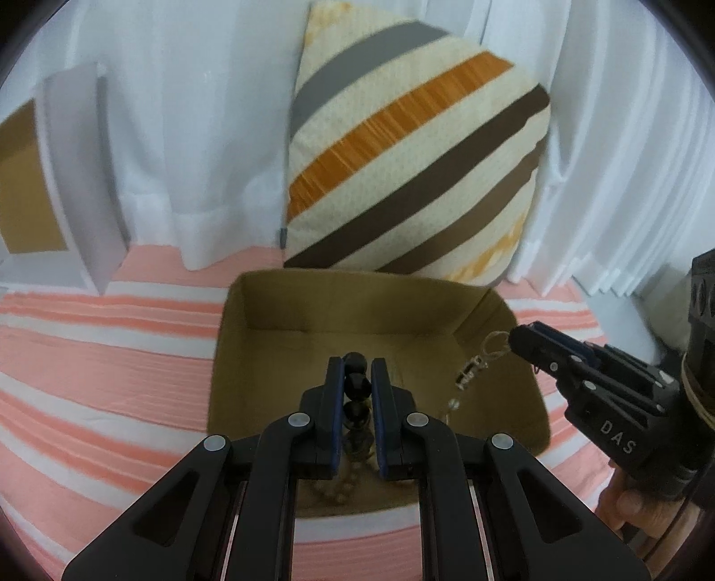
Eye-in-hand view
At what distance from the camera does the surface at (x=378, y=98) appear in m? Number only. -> 0.237
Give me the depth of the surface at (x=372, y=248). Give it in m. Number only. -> 0.341
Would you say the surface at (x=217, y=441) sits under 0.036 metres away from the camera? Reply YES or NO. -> NO
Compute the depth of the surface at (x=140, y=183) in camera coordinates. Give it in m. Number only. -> 0.285
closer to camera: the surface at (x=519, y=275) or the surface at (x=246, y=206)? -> surface at (x=246, y=206)
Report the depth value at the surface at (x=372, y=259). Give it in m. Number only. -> 0.352
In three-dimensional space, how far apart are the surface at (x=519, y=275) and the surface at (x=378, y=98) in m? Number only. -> 0.420
